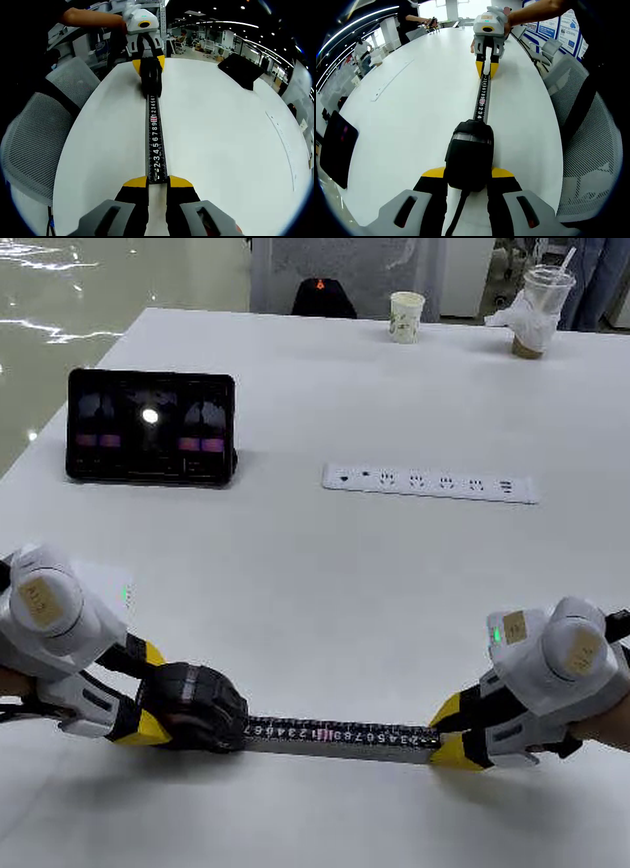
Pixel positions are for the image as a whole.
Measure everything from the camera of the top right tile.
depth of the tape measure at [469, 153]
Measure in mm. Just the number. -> 83
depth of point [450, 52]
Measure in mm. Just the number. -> 433
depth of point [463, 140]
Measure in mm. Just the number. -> 86
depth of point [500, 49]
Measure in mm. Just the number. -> 226
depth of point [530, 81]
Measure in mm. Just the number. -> 289
